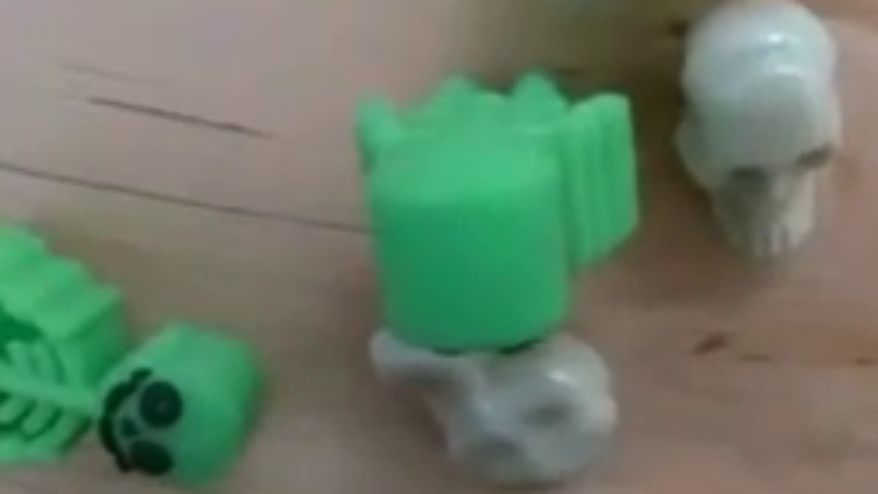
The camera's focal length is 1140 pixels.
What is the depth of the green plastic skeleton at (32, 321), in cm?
9.2
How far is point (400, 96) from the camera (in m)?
0.087
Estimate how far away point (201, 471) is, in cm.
9.2
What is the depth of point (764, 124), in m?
0.079
